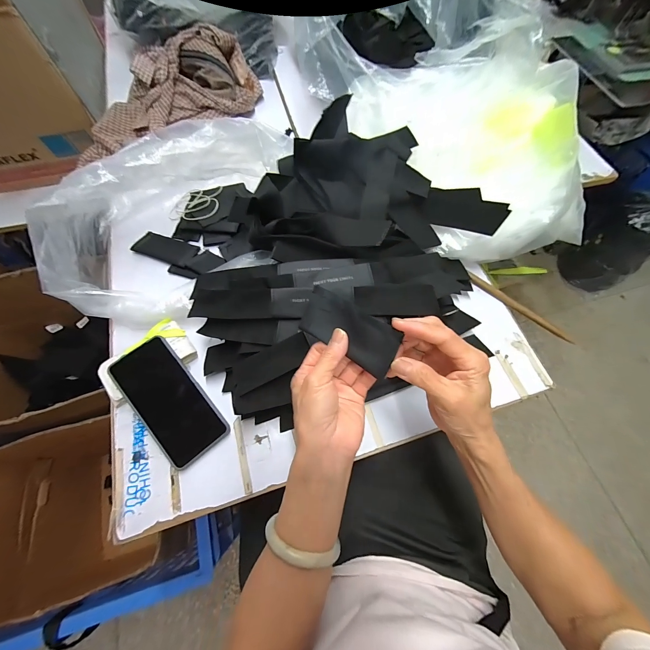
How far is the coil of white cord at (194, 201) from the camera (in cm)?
52.4
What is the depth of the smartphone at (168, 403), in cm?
37.3
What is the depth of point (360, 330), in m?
0.270
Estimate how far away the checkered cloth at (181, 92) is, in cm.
57.5
